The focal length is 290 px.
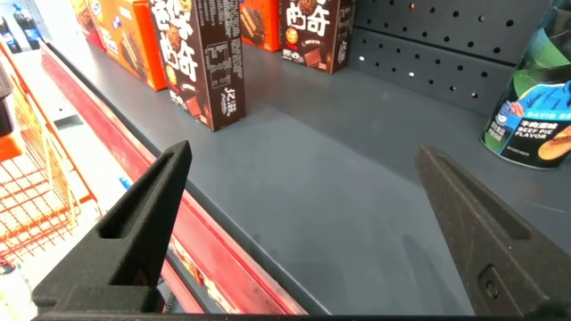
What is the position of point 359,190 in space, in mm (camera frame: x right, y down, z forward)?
(68, 27, 260)

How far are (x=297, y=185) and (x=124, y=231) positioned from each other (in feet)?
0.620

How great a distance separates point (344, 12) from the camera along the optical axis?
1.316 feet

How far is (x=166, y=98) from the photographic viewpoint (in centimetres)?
36.7

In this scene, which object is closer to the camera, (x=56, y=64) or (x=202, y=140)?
(x=202, y=140)

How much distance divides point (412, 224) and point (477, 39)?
0.255 metres

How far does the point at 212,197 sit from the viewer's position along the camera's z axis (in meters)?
0.249

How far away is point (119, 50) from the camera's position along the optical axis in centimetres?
42.6

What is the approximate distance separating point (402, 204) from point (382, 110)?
150 millimetres

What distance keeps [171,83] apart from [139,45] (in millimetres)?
79

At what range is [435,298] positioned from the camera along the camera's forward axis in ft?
0.628

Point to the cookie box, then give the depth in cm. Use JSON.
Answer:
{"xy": [192, 62], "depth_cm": 28.5}

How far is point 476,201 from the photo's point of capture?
0.091m

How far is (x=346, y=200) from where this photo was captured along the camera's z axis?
9.88 inches

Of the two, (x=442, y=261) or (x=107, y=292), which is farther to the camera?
(x=442, y=261)

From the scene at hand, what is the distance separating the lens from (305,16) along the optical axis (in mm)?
415

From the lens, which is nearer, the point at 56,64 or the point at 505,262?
the point at 505,262

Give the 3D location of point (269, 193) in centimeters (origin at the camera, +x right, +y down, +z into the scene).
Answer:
(-1.3, 2.9, 25.4)
